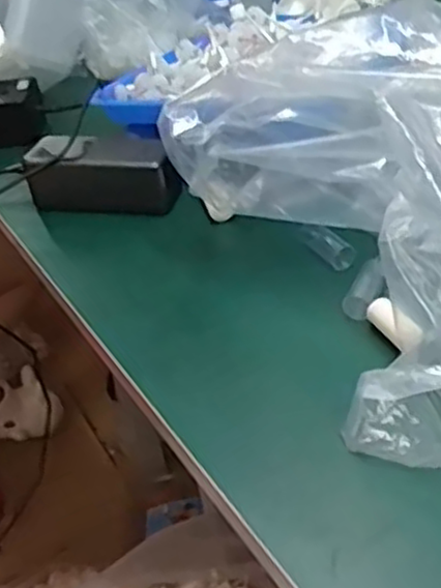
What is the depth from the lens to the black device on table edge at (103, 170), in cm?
66.4
